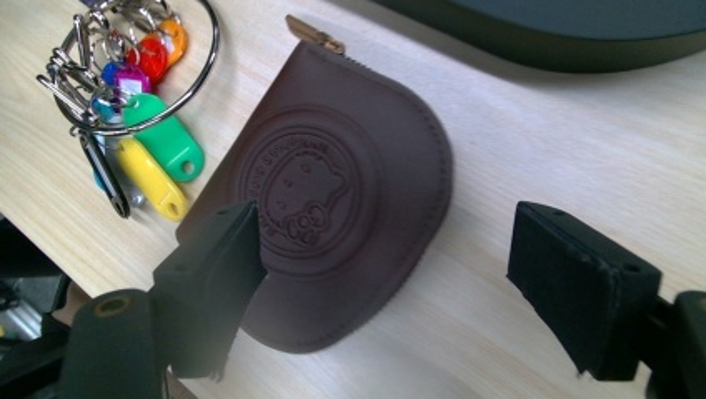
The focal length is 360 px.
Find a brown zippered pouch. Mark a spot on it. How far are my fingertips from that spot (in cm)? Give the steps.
Where the fingertips would meet: at (381, 220), depth ~ 11.2 cm
Brown zippered pouch: at (337, 158), depth ~ 12.9 cm
Forward = object depth - fingertip depth = 12.9 - 11.2 = 1.7 cm
Right of the fingertips ~ -1.4 cm
Down from the fingertips ~ -2.1 cm
Total distance = sqrt(forward**2 + right**2 + down**2) = sqrt(1.7**2 + (-1.4)**2 + (-2.1)**2) = 3.0 cm
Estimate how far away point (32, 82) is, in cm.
22.0
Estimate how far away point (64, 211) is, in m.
0.210
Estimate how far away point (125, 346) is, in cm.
5.3
